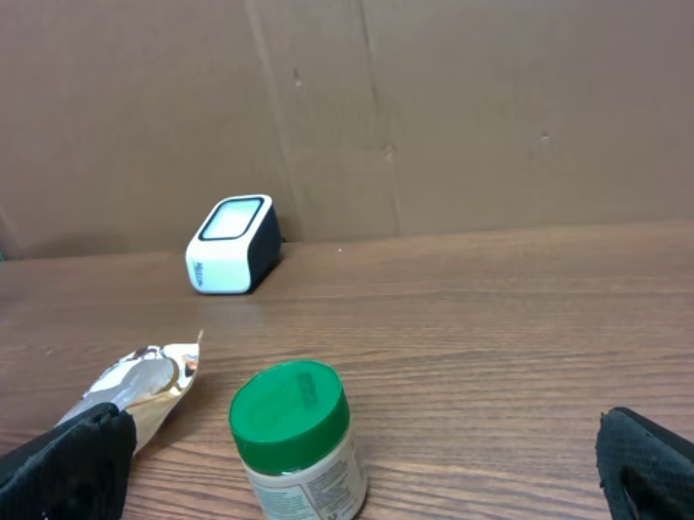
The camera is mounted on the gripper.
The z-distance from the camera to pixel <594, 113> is 516 millimetres.
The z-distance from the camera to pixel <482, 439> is 315 millimetres.
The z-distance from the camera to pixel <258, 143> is 663 millimetres.
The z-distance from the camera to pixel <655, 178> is 526 millimetres.
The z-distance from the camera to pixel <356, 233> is 681 millimetres.
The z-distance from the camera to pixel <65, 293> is 714 millimetres.
